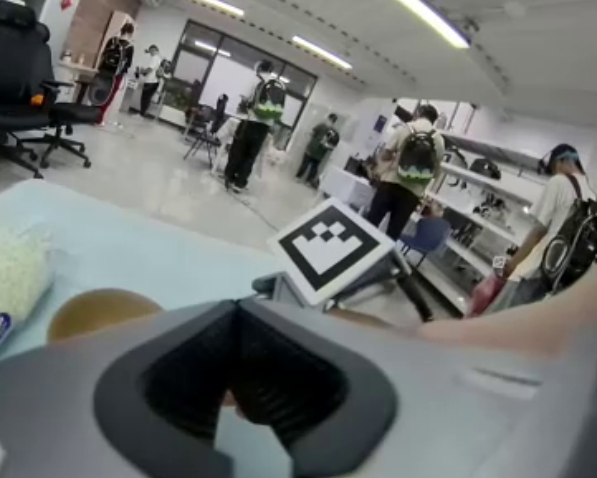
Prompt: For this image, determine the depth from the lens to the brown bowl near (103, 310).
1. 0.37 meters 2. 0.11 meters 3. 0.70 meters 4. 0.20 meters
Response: 4

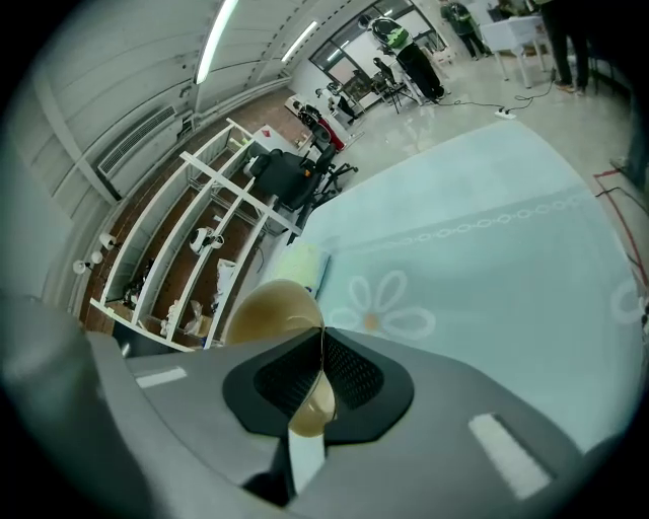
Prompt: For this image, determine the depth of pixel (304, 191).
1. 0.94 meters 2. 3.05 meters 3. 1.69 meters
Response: 3

